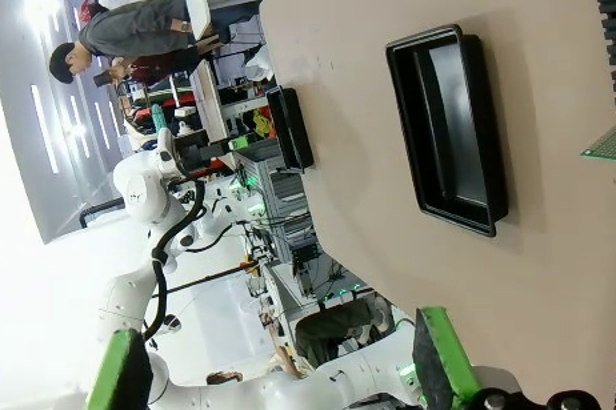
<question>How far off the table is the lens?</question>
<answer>approx. 0.27 meters</answer>
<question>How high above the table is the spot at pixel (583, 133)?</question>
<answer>approx. 0.00 meters</answer>
